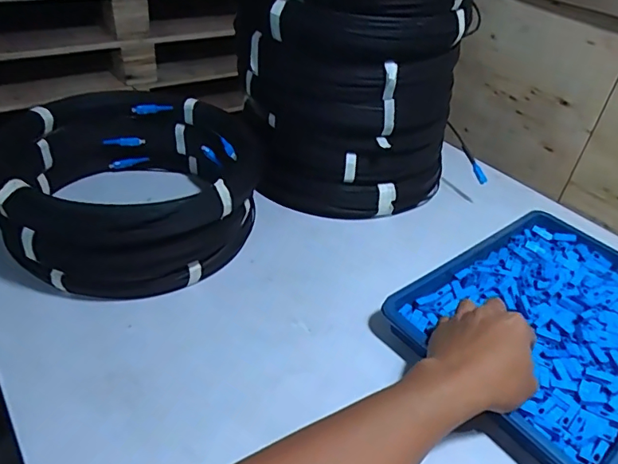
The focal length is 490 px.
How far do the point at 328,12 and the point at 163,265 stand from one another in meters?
0.324

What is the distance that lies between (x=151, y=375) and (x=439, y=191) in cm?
48.6

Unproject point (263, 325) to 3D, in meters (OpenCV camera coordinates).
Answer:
(-0.048, 0.098, 0.513)

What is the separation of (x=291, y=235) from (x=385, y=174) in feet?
0.490

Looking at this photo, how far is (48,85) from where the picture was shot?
4.043ft

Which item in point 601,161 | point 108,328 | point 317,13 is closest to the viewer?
point 108,328

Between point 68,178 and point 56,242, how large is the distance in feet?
0.743

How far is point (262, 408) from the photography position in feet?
1.461

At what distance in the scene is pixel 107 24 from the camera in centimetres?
123.9

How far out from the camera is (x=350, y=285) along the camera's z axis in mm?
581

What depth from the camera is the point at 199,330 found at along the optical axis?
49.8 cm

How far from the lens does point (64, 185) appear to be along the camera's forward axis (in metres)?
0.655

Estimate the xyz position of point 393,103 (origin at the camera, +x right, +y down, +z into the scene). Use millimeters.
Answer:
(100, -153, 590)

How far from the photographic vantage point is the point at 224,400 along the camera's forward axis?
1.455 ft

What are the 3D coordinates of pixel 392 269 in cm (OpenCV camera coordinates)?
(10.3, 4.7, 61.4)

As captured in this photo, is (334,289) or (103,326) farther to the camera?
(334,289)

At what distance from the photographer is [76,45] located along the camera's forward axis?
1210 millimetres

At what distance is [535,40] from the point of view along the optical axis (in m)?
0.851

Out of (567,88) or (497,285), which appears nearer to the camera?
(497,285)

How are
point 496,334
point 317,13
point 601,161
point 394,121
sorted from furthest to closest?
point 601,161
point 394,121
point 317,13
point 496,334

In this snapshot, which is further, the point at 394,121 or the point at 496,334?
the point at 394,121

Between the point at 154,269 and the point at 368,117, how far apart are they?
1.013 feet

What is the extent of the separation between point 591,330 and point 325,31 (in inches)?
16.95
